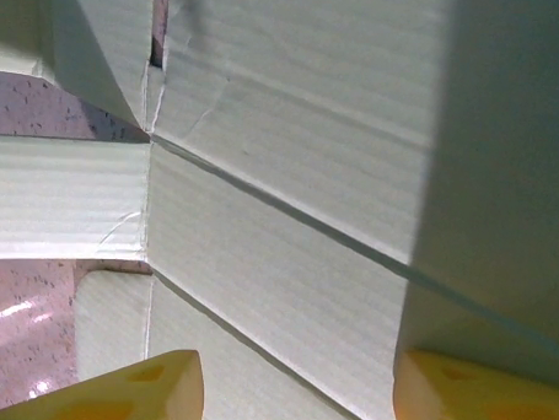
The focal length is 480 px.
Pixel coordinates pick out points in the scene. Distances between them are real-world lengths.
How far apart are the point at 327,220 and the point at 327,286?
1.5 centimetres

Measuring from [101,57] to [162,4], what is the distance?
0.029 metres

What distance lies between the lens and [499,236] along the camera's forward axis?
7.4cm

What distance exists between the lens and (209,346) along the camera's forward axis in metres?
0.131

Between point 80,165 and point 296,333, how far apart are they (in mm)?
65

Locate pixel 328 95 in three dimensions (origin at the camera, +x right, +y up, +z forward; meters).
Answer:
(0.009, 0.021, 0.086)

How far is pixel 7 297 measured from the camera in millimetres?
218

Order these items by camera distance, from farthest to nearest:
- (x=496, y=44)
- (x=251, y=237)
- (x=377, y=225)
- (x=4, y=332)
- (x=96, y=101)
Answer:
(x=4, y=332) → (x=96, y=101) → (x=251, y=237) → (x=377, y=225) → (x=496, y=44)

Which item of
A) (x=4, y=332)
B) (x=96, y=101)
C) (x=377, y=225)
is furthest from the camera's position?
(x=4, y=332)

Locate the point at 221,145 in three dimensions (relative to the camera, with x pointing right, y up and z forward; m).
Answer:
(-0.013, 0.014, 0.107)

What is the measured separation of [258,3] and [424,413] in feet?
0.259

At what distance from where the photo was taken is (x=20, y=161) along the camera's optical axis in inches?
4.45

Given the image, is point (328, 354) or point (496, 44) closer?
point (496, 44)

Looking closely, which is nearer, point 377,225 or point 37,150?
point 377,225

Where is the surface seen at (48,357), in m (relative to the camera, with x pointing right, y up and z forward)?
(-0.098, -0.063, 0.208)

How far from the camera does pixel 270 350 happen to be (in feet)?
0.381

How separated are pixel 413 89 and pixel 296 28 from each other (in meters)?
0.025

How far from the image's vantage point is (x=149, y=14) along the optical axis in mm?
110

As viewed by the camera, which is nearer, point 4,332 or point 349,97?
point 349,97

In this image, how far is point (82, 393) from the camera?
74mm

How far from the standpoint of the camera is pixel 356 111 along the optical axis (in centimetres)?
8.4

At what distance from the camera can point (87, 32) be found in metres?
0.126
